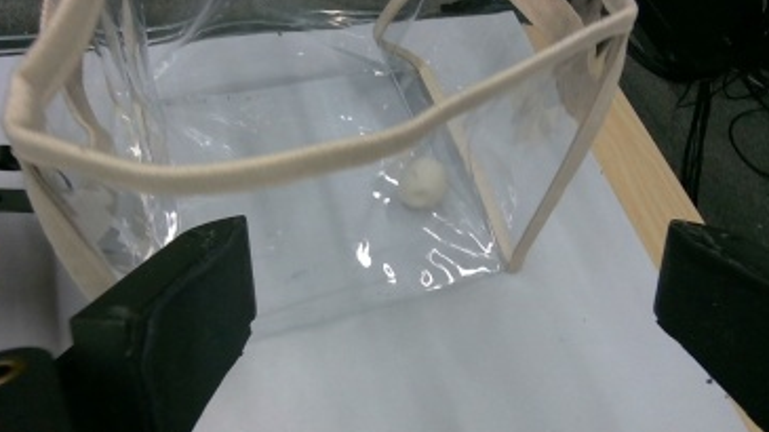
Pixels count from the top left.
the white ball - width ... 40 mm.
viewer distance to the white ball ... 371 mm.
